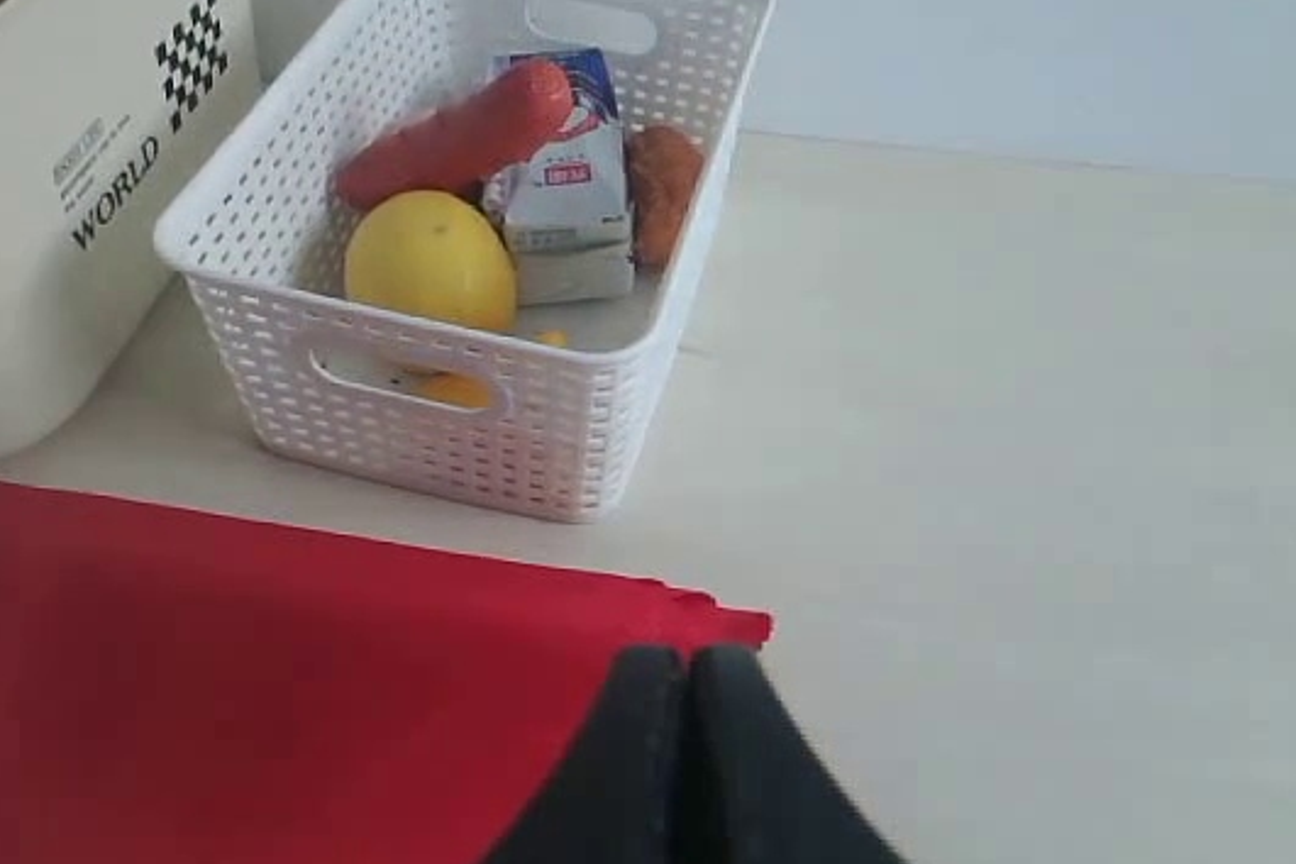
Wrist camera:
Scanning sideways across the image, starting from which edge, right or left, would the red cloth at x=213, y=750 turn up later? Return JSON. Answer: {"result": "right"}
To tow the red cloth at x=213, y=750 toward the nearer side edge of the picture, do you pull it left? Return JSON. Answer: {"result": "yes"}
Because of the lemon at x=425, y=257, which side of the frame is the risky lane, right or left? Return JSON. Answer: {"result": "left"}
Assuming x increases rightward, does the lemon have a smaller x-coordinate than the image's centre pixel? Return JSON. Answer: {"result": "yes"}
